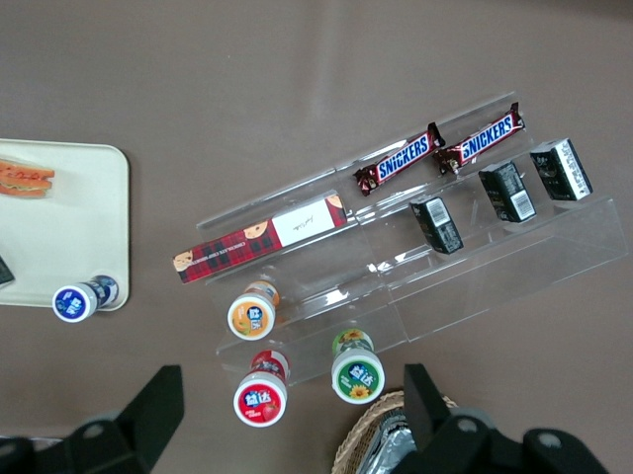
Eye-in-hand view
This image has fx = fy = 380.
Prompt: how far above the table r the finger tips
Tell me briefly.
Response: The tool tip's height over the table is 453 millimetres.

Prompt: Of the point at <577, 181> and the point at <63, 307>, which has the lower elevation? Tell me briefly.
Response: The one that's lower is the point at <63, 307>.

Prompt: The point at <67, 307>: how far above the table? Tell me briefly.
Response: The point at <67, 307> is 85 millimetres above the table.

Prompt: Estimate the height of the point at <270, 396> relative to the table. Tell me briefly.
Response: Relative to the table, the height of the point at <270, 396> is 229 millimetres.

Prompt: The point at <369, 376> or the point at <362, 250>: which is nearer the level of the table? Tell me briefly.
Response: Of the point at <369, 376> and the point at <362, 250>, the point at <362, 250> is lower.

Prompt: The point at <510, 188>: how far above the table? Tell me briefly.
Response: Measured up from the table, the point at <510, 188> is at 140 millimetres.

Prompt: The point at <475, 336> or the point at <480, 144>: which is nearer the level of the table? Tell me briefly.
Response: Of the point at <475, 336> and the point at <480, 144>, the point at <475, 336> is lower.

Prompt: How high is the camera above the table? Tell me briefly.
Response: The lens's height over the table is 601 millimetres.

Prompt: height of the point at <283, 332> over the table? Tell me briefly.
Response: Relative to the table, the height of the point at <283, 332> is 139 millimetres.

